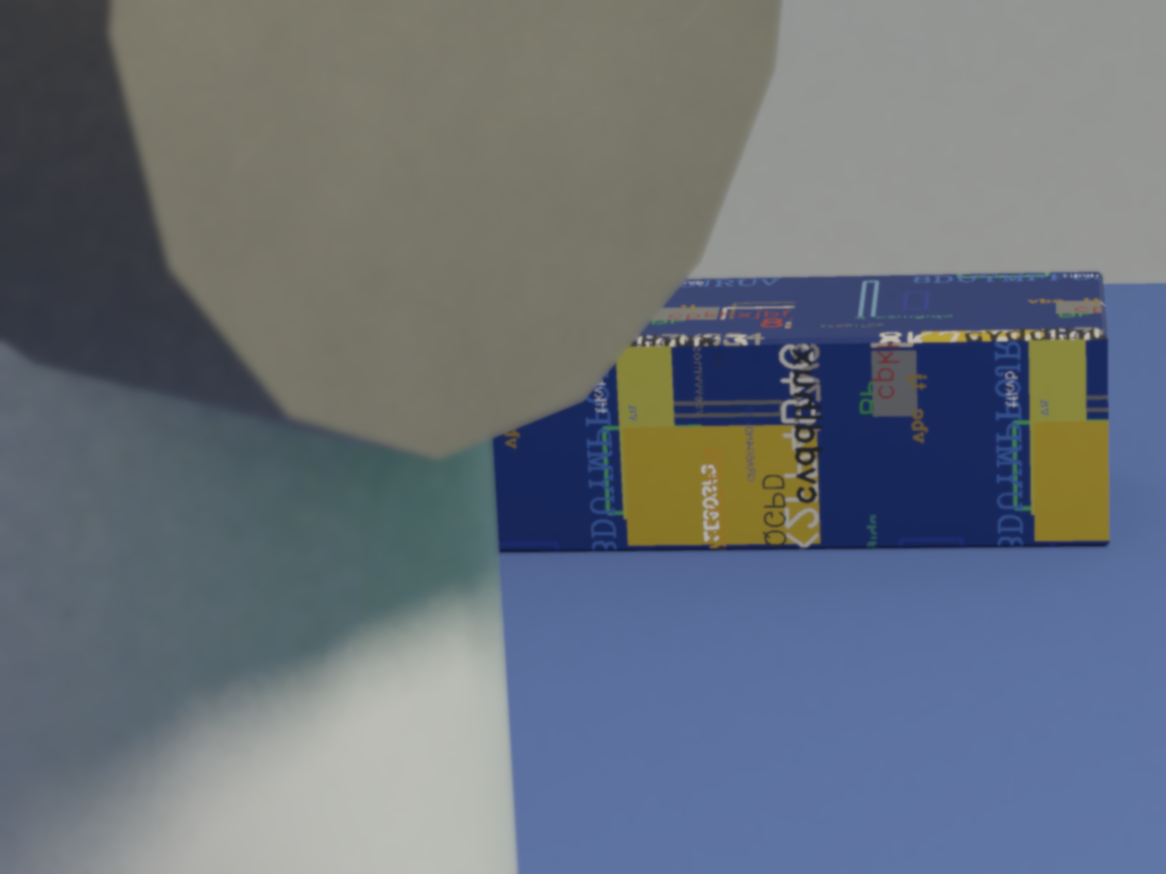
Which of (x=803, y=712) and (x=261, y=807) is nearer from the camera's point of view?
(x=261, y=807)

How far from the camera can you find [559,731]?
0.588 meters

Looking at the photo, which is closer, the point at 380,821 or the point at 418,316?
the point at 418,316

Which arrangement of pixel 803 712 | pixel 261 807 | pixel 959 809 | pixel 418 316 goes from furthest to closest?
1. pixel 803 712
2. pixel 959 809
3. pixel 261 807
4. pixel 418 316

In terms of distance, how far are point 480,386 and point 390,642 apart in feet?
0.101

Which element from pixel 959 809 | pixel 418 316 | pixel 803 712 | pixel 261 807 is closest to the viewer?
pixel 418 316

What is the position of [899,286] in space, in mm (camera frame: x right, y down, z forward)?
(54, -26, 674)

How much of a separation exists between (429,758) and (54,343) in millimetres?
59

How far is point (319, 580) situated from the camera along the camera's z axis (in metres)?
0.351

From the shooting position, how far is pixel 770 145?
361.4 cm

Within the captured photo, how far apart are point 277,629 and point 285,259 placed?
4.6cm

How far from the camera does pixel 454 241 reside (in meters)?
0.334

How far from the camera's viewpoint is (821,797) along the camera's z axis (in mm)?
560

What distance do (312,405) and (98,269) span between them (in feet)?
0.070

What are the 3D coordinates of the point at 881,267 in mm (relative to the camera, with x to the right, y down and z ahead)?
(242, -138, 3202)

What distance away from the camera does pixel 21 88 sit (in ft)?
1.009

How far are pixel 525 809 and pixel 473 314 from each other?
23.3 centimetres

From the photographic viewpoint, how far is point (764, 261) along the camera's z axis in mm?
3236

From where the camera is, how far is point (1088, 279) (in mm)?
673

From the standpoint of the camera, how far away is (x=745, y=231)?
3.329 meters

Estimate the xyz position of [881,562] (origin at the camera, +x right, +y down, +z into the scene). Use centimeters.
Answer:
(4.9, 2.1, 65.2)

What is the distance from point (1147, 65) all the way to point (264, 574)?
356.7cm

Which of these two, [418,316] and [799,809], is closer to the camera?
[418,316]
